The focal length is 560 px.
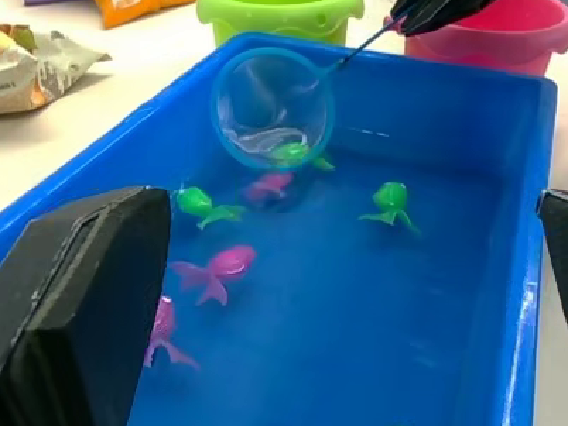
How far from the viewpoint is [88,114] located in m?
0.454

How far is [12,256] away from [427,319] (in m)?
0.207

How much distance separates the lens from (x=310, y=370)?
0.229 metres

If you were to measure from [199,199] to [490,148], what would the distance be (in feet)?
0.543

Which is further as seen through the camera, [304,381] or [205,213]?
[205,213]

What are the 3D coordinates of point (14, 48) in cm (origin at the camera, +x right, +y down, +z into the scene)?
(-19.0, -11.6, 41.0)

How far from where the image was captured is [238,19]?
35.8 cm

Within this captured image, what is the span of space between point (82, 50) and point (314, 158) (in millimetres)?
263

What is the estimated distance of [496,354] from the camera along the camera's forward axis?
0.161 m

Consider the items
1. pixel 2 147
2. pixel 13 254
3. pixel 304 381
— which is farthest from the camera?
pixel 2 147

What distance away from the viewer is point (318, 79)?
33.6 centimetres

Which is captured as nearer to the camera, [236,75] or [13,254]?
[13,254]

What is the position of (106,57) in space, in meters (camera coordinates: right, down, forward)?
(-0.158, -0.139, 0.512)

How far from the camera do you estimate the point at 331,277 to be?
0.269 metres

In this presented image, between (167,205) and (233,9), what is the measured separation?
29.1cm

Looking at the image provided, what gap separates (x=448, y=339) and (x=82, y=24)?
0.542 metres

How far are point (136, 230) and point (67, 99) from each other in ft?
1.438

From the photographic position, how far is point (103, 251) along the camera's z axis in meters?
0.068

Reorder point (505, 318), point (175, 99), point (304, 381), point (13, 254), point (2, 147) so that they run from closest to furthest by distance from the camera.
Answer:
point (13, 254), point (505, 318), point (304, 381), point (175, 99), point (2, 147)

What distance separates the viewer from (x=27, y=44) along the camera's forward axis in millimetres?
452

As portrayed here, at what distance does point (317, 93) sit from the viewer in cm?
34.1

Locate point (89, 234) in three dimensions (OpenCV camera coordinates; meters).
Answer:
(-0.024, 0.003, 0.071)
